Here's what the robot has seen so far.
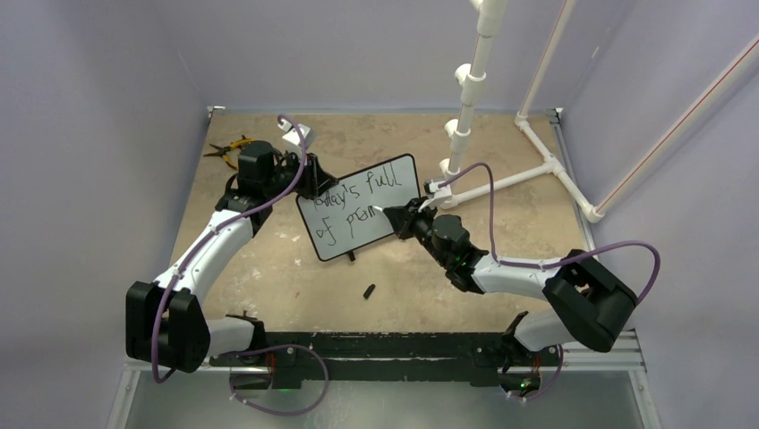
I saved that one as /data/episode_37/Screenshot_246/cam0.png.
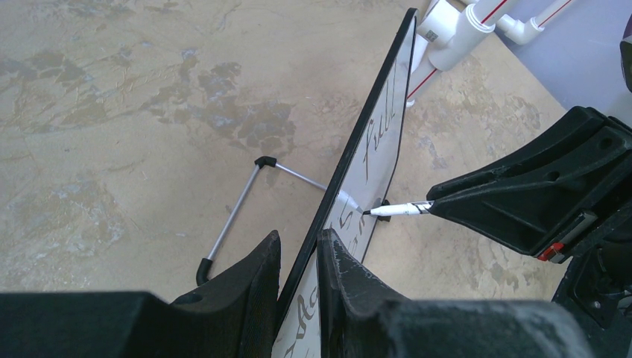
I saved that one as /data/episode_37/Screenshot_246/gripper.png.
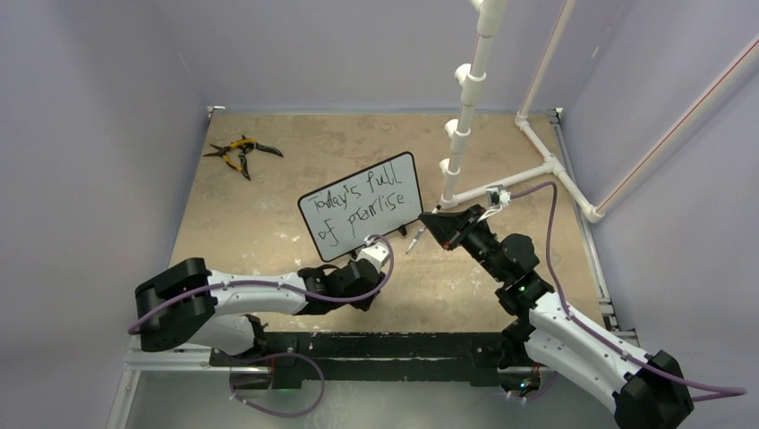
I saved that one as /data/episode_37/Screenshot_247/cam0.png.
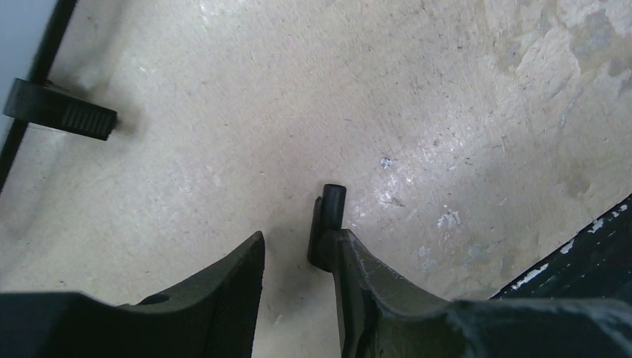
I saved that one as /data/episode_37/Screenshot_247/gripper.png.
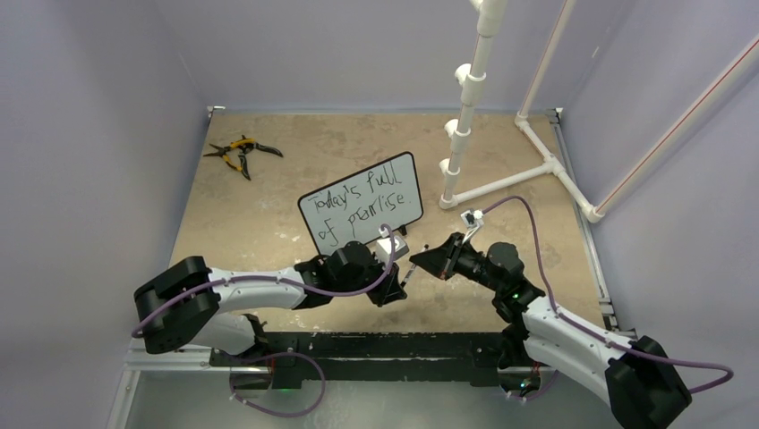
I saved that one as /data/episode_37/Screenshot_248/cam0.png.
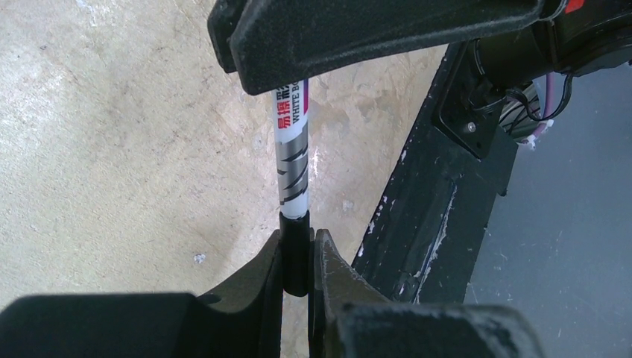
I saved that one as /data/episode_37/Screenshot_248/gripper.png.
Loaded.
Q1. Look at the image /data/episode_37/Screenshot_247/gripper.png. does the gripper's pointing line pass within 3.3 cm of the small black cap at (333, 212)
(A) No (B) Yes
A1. (B)

